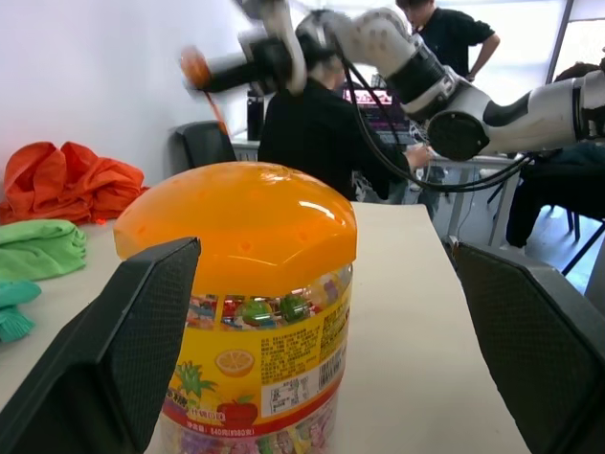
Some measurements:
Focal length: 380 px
* **the surface at [274, 365] z-depth:** 19 cm
* **the surface at [303, 382]-the surface at [229, 247] closer to camera:** the surface at [229, 247]
* **estimated depth of the surface at [284, 268]:** 17 cm
* **the surface at [598, 79] depth:** 33 cm
